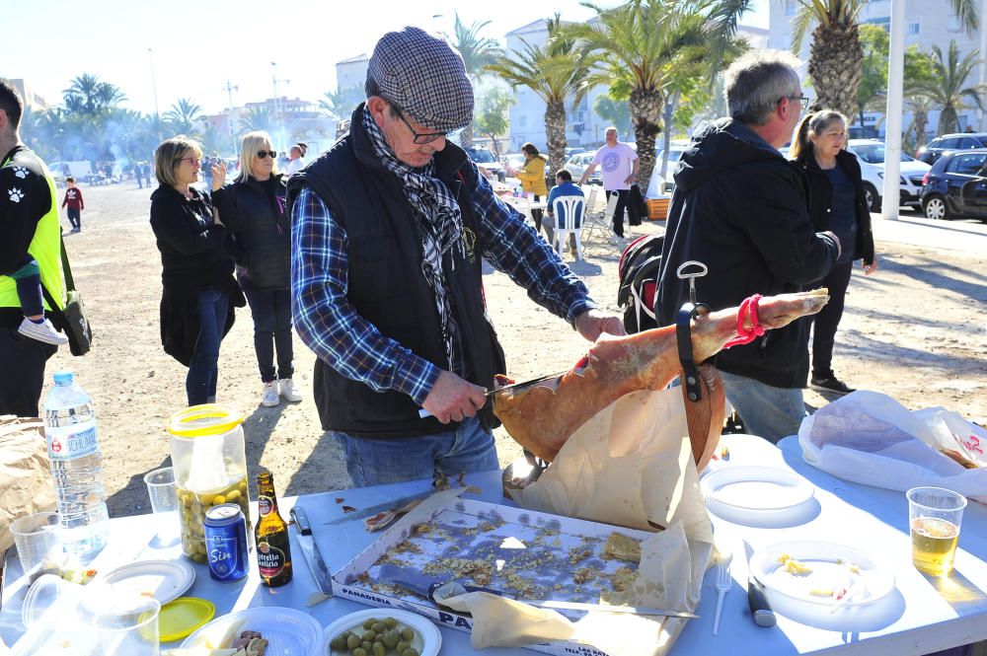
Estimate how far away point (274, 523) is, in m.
1.70
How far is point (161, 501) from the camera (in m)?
2.13
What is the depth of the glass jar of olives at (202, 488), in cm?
181.8
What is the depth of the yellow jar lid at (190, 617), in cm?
160.8
